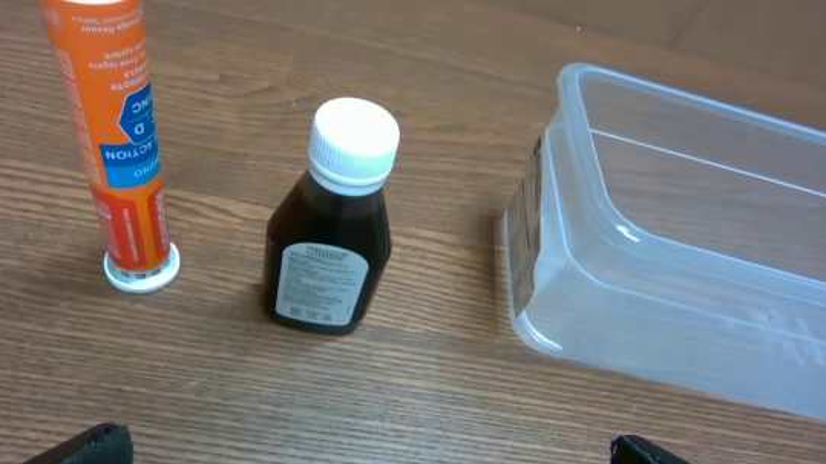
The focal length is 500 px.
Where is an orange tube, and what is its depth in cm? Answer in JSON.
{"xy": [95, 28], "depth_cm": 13.9}
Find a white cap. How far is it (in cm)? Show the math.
Position in the image: (354, 140)
Opposite edges: (342, 193), (363, 100)
Span in the image = sqrt((363 - 342)^2 + (193 - 100)^2) = 95 px
Actual span ≈ 3.3 cm
Depth = focal length * actual span / span in the image = 500 * 3.3 / 95 = 17.4 cm
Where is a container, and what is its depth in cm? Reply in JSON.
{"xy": [681, 215], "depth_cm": 32.3}
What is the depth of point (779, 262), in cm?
34.8
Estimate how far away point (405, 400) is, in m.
0.23
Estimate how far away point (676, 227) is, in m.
0.33
